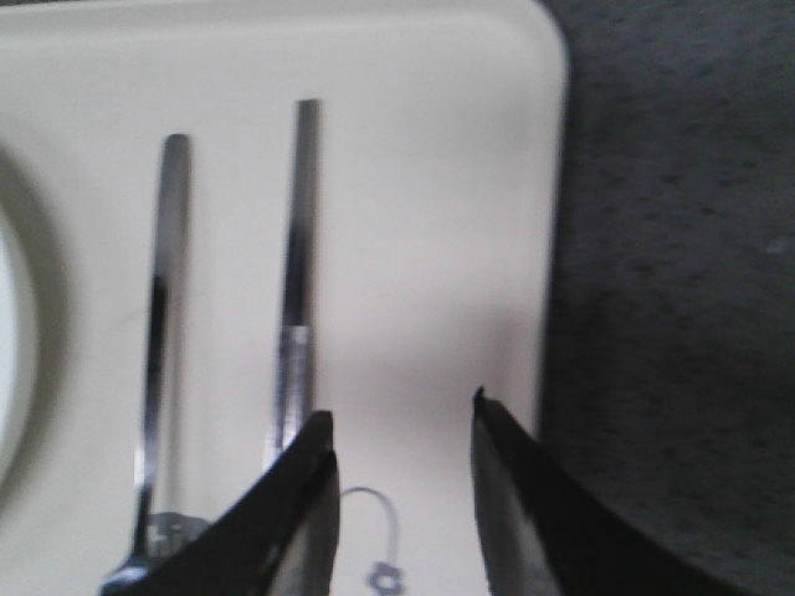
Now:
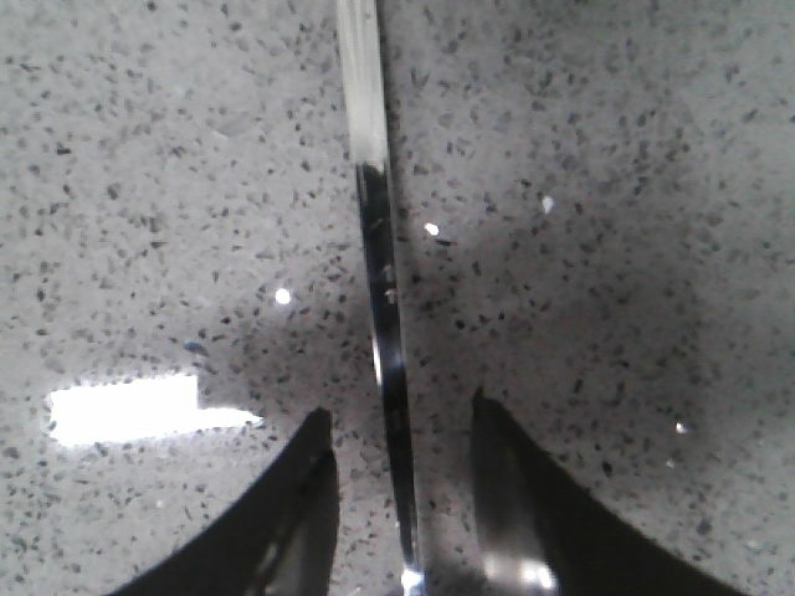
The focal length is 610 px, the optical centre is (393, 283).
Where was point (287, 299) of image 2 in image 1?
out of view
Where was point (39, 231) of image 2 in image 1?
out of view
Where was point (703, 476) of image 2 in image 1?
out of view
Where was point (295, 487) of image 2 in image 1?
on the gripper
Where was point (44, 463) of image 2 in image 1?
out of view
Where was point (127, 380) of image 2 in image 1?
out of view
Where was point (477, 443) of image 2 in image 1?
on the gripper
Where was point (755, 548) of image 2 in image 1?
out of view
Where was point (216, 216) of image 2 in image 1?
out of view
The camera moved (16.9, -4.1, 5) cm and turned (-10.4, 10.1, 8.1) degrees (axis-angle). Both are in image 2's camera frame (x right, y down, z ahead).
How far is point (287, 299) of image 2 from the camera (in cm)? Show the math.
Same point in image 1: out of view, so can't triangulate
Depth: about 14.1 cm
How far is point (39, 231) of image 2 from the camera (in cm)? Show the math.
Same point in image 1: out of view, so can't triangulate
Depth: about 13.9 cm
